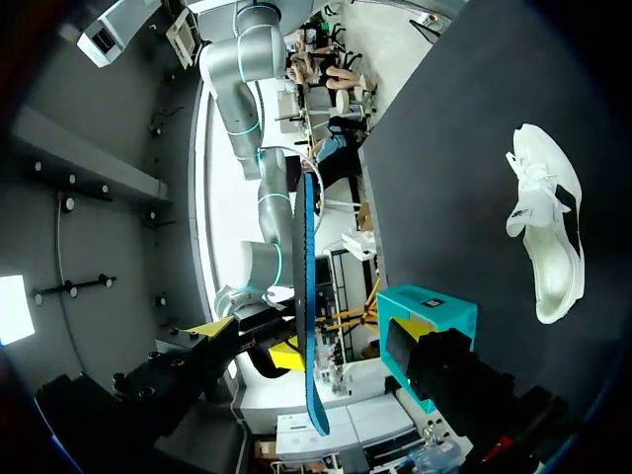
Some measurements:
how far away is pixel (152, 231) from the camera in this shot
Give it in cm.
248.1 cm
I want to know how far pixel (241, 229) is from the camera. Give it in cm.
308.0 cm
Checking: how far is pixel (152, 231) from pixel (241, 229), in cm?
146.9 cm
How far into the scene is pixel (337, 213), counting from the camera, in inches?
126.4 in
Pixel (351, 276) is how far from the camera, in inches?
126.3 in
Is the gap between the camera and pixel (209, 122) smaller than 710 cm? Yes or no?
yes
